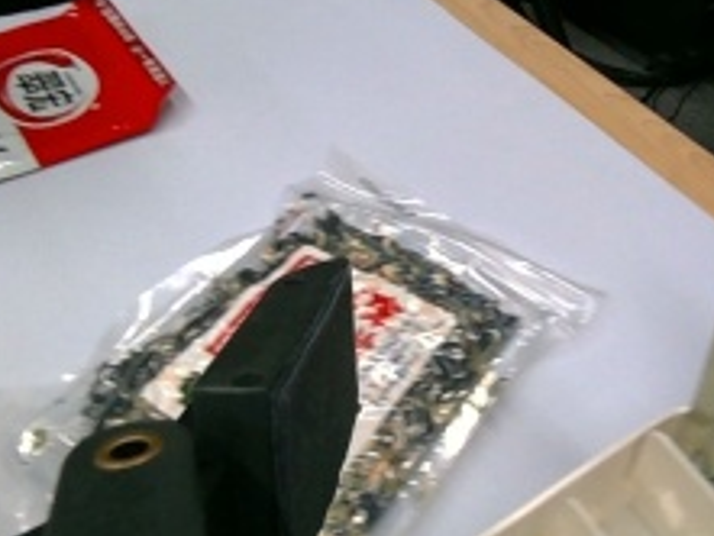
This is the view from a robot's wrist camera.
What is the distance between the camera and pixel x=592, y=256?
15.9 inches.

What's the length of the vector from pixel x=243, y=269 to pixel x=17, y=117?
8.6 inches.

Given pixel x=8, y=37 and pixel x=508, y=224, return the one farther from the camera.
Pixel x=8, y=37.

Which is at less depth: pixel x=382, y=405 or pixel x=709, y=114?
Pixel x=382, y=405.

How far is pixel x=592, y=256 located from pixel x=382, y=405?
6.5 inches.

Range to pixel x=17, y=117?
19.8 inches.

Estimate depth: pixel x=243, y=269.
15.3 inches.

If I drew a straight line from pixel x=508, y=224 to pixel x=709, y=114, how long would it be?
56.1 inches.

